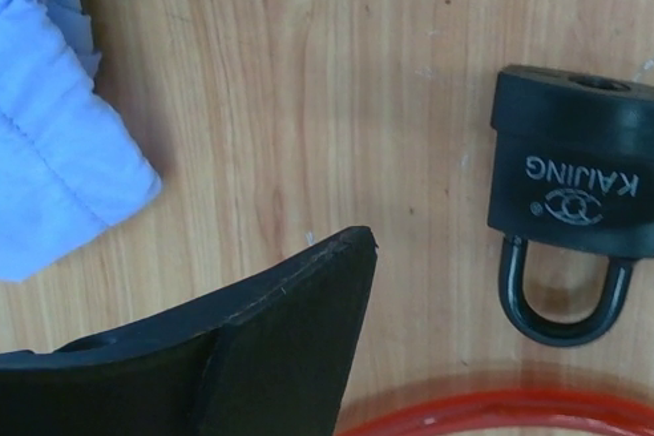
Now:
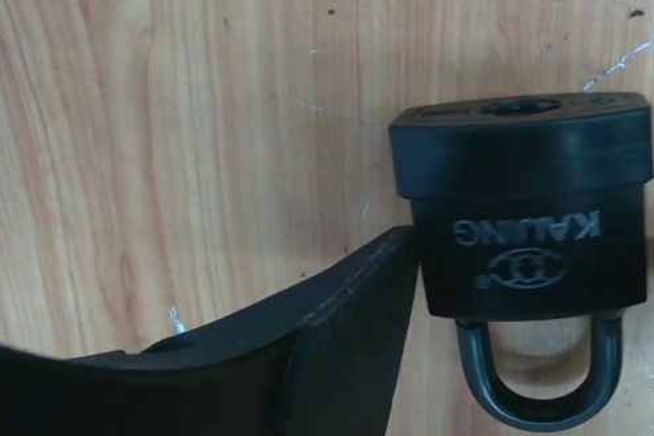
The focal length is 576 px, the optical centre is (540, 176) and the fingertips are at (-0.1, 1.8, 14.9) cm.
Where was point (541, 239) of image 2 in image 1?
[591, 187]
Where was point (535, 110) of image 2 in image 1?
[609, 88]
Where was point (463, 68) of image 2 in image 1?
[548, 48]
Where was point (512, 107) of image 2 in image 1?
[592, 82]
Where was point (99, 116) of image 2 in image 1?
[267, 79]
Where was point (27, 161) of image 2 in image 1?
[213, 113]
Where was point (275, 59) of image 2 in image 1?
[403, 37]
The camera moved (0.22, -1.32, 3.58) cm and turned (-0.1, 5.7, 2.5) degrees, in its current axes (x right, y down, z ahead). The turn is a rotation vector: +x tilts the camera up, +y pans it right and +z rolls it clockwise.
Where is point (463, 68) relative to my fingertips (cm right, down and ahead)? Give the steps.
Same point in image 1: (548, 48)
Lens distortion: small
Corrected for the turn = (548, 48) rotated by (0.1, -5.7, -2.5) degrees = (485, 47)
Shift in x = 485 − 463 = 22 px
Pixels from centre = 485 − 540 = -55 px
Depth = (focal length × move right − pixels from centre × move ahead) / shift = (576 × 0.22 − (-55) × 3.58) / 22 = (126.72 − (-196.9)) / 22 = 323.62 / 22 = 14.7 cm
Right of the camera = (x − centre x) × depth / focal length = (463 − 540) × 14.7 / 576 = -2.0 cm
Down from the camera = (y − centre y) × depth / focal length = (68 − 176) × 14.7 / 576 = -2.8 cm
Offset = (right, down, depth) − fingertips = (-2.0, -2.8, 14.7) − (-0.1, 1.8, 14.9) = (-1.9, -4.6, -0.2) cm
Between the fingers? no
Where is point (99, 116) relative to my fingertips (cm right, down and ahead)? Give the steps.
Same point in image 1: (267, 79)
Lens distortion: small
Corrected for the turn = (267, 79) rotated by (0.1, -5.7, -2.5) degrees = (189, 87)
Shift in x = 189 − 99 = 90 px
Pixels from centre = 189 − 540 = -351 px
Depth = (focal length × move right − pixels from centre × move ahead) / shift = (576 × 0.22 − (-351) × 3.58) / 90 = (126.72 − (-1256.58)) / 90 = 1383.3 / 90 = 15.4 cm
Right of the camera ≈ -12.0 cm
Down from the camera ≈ -1.6 cm
Offset = (right, down, depth) − fingertips = (-12.0, -1.6, 15.4) − (-0.1, 1.8, 14.9) = (-11.9, -3.4, 0.5) cm
Between the fingers? no
